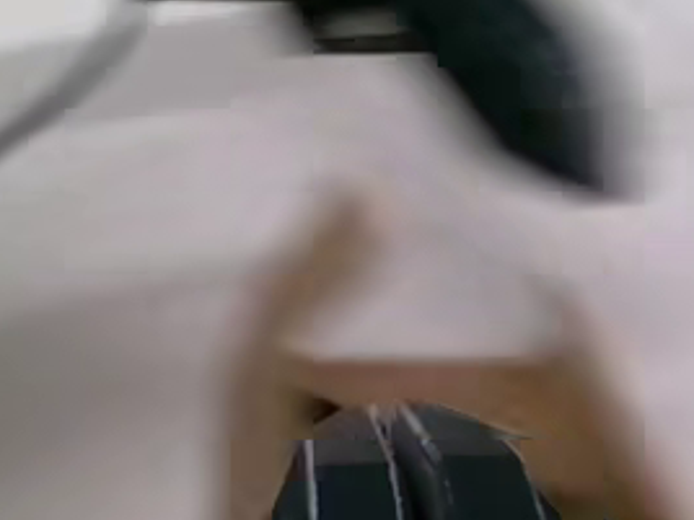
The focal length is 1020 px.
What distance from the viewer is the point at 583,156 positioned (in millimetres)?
200

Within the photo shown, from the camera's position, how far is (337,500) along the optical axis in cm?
7.1

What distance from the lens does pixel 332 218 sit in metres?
0.315

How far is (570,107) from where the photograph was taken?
0.656 feet
